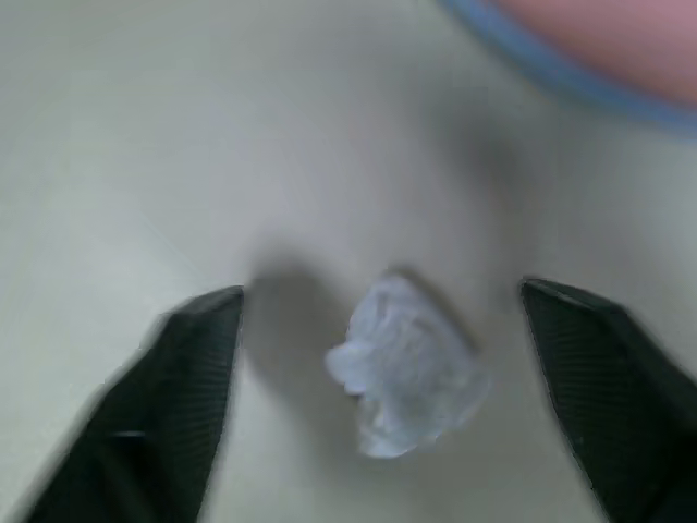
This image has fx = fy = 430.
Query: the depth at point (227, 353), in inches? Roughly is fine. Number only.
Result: 3
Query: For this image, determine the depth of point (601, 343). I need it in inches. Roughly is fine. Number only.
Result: 3
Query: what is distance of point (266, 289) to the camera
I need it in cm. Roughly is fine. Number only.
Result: 12
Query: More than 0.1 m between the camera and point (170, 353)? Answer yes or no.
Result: no
